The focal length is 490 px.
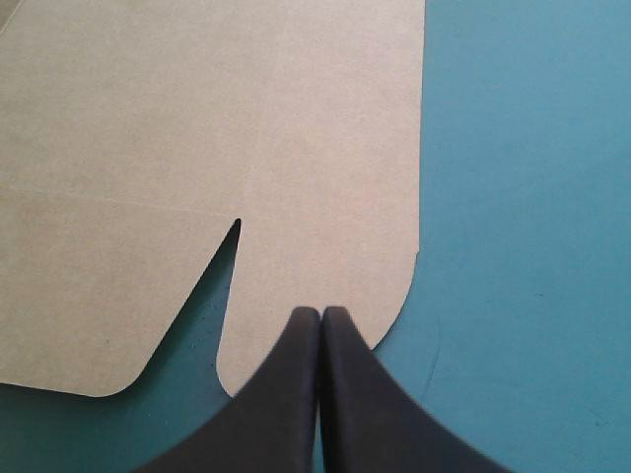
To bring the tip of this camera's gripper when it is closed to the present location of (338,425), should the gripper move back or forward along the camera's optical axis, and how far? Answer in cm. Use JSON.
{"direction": "back", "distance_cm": 4.8}

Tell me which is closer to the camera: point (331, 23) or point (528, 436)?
point (528, 436)

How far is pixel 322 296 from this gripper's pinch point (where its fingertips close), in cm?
13.2

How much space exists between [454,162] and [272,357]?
0.238 m

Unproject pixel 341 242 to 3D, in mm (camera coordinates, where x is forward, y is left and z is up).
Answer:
(269, -15, -16)

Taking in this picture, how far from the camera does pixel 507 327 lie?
0.820 feet

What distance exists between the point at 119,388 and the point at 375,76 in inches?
9.47

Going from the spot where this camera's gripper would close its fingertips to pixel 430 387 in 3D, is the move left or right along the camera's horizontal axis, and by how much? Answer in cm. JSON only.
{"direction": "right", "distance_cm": 5.4}

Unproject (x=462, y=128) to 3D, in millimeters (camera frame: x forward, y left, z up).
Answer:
(316, -96, 55)

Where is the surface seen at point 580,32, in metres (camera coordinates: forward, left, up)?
(0.356, -0.193, 0.132)

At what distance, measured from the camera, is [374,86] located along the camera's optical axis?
325 mm

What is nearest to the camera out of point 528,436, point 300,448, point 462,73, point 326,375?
point 300,448

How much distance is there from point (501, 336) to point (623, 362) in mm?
59

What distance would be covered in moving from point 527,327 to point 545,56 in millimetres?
201

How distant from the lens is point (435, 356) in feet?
0.797

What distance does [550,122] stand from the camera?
12.42 inches

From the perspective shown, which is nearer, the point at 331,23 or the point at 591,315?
the point at 591,315

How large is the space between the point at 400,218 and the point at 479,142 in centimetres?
8.0

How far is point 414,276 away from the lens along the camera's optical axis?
10.40 inches

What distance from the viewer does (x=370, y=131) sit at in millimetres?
307

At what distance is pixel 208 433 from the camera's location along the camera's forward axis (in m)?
0.068

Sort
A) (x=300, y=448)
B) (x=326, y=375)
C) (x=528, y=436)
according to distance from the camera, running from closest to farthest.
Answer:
1. (x=300, y=448)
2. (x=326, y=375)
3. (x=528, y=436)

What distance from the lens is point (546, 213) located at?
28.3 centimetres

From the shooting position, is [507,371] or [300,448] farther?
[507,371]

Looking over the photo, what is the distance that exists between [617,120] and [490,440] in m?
0.220

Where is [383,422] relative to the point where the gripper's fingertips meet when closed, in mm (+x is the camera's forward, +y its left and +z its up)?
(-50, -9, 1)

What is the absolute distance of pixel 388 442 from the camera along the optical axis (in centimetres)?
6.6
